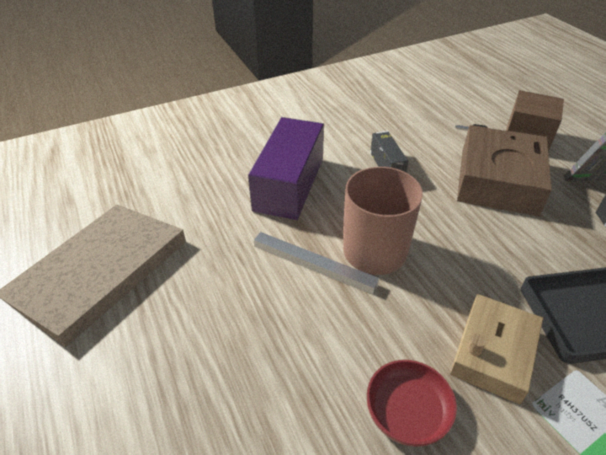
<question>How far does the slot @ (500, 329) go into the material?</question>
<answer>0.010 meters</answer>
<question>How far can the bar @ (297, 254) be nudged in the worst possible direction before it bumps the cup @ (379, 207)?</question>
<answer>0.007 meters</answer>
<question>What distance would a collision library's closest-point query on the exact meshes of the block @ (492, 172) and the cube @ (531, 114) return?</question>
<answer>0.015 meters</answer>
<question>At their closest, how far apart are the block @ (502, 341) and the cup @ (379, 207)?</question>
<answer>0.072 meters</answer>
